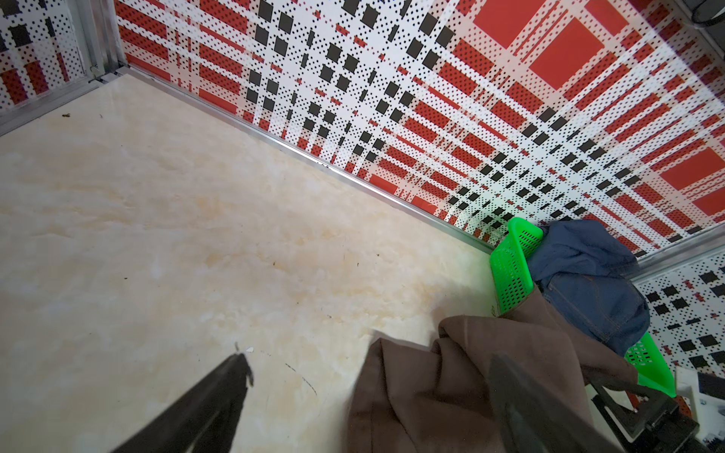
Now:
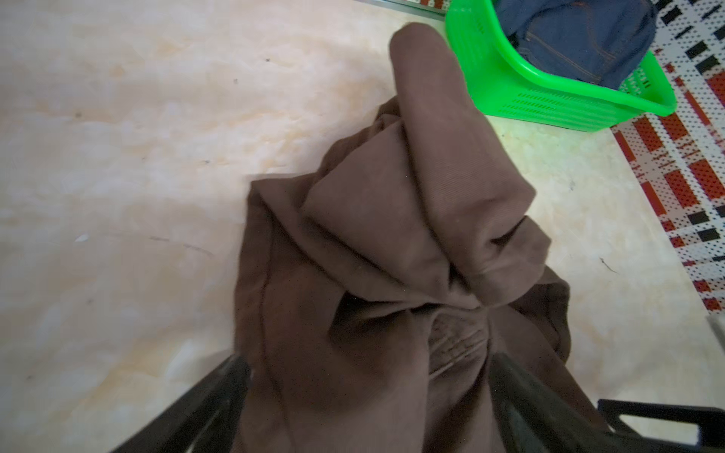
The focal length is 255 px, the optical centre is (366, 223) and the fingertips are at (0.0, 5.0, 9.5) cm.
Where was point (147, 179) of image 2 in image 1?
[295, 318]
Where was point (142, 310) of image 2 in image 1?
[264, 423]
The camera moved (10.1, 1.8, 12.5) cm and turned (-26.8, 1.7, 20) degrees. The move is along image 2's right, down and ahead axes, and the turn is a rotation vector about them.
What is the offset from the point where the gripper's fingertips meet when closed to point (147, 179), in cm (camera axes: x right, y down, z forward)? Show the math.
Same point in image 1: (295, 318)
Lens distortion: small
Corrected for the turn = (295, 318) rotated by (26.8, -1.7, -20) degrees = (307, 215)
Disparity in x = 307 - 147 = 160 px
Pixels from centre = 307 - 366 = -59 px
Depth = (focal length × move right - pixels from centre × move ahead) / disparity = (255 × 10.1 - (-59) × 12.5) / 160 = (2575.5 - (-737.5)) / 160 = 3313 / 160 = 20.7 cm
Right of the camera ≈ -17.8 cm
Down from the camera ≈ -3.4 cm
From the fingertips = (right, down, depth) - fingertips = (-17.8, -3.4, 20.7) - (0.0, 5.0, 9.5) = (-17.8, -8.4, 11.2) cm
Is that point where the fingertips would close? no
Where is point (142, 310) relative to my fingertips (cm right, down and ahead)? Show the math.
Same point in image 1: (264, 423)
Lens distortion: small
Corrected for the turn = (264, 423) rotated by (26.8, -1.7, -20) degrees = (320, 294)
Disparity in x = 320 - 142 = 178 px
Pixels from centre = 320 - 366 = -46 px
Depth = (focal length × move right - pixels from centre × move ahead) / disparity = (255 × 10.1 - (-46) × 12.5) / 178 = (2575.5 - (-575)) / 178 = 3150.5 / 178 = 17.7 cm
Right of the camera ≈ -15.6 cm
Down from the camera ≈ 5.7 cm
From the fingertips = (right, down, depth) - fingertips = (-15.6, 5.7, 17.7) - (0.0, 5.0, 9.5) = (-15.6, 0.7, 8.2) cm
Is that point where the fingertips would close? no
